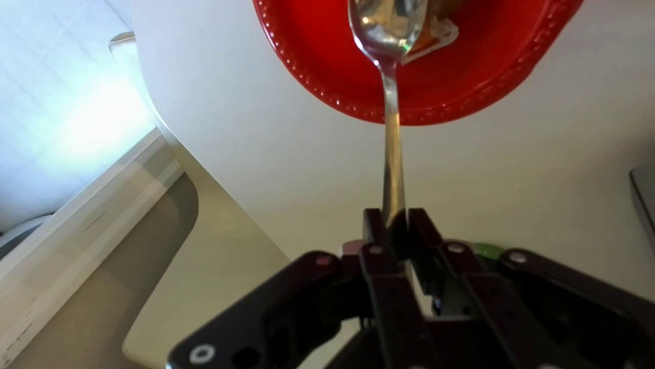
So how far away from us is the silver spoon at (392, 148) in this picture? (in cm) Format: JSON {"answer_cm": 16.2}
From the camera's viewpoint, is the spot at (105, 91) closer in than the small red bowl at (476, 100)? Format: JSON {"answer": false}
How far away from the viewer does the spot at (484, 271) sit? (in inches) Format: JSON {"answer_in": 4.3}
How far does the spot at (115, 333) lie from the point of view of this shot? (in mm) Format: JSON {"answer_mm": 718}
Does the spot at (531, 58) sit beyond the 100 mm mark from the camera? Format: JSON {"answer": true}
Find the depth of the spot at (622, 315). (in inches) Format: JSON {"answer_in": 3.7}
